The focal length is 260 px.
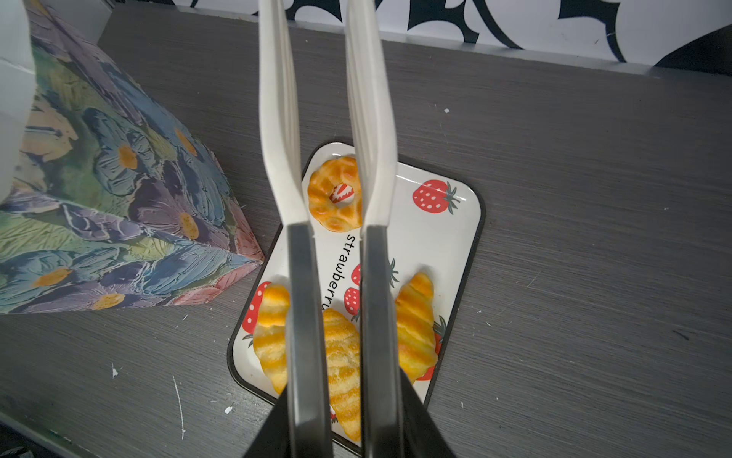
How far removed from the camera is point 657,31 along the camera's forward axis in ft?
1.07

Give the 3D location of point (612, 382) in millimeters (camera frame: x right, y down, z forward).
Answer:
(310, 168, 304)

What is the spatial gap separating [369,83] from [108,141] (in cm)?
21.5

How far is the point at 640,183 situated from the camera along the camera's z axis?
0.34 meters

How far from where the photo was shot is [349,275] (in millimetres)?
367

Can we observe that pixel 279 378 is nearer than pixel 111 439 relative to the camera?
Yes

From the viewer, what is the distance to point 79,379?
15.32 inches

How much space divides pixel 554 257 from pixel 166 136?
1.597 feet

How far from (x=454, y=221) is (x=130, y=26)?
0.73 m

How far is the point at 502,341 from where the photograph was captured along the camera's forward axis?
32.7 centimetres

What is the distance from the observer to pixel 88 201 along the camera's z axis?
16.5 centimetres

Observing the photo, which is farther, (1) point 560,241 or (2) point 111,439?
(2) point 111,439

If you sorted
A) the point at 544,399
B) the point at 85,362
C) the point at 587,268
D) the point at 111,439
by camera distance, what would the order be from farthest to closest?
the point at 85,362, the point at 111,439, the point at 587,268, the point at 544,399

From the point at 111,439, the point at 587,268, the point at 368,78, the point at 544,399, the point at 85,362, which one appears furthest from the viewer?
the point at 85,362

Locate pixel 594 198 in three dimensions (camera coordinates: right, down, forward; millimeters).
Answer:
(328, -41, 346)

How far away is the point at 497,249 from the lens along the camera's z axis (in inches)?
13.75

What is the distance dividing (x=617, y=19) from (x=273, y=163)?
50.2 centimetres

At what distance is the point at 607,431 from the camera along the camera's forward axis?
295 millimetres

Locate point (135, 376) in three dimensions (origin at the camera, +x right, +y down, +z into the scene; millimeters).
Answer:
(-321, 201, 379)

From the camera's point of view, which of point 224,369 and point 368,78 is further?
point 224,369

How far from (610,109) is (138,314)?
757 millimetres

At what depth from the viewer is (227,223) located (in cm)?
32.2

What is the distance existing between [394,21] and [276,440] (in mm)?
521
